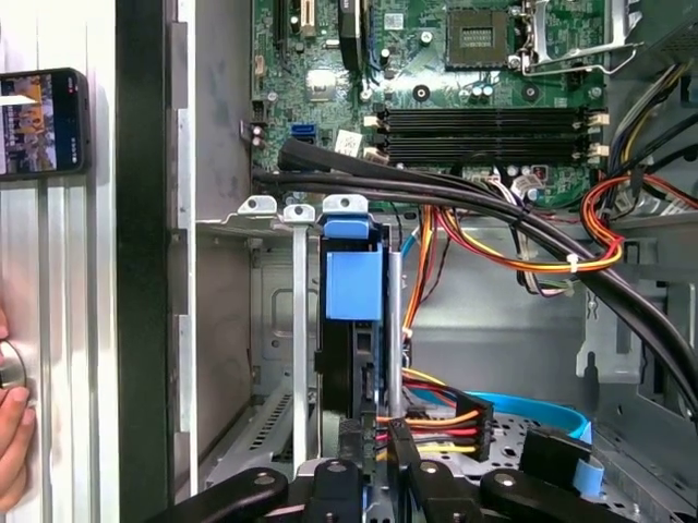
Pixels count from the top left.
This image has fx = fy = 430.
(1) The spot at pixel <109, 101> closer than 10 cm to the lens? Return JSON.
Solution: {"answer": false}
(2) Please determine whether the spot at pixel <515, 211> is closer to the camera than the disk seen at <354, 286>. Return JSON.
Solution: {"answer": false}
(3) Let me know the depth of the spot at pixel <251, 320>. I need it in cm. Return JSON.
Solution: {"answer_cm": 32.6}
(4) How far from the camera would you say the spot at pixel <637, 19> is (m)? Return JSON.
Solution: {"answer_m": 0.265}
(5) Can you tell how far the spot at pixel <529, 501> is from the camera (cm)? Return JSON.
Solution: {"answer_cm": 9.2}
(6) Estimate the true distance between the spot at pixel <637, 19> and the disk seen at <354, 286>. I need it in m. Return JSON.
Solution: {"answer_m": 0.259}
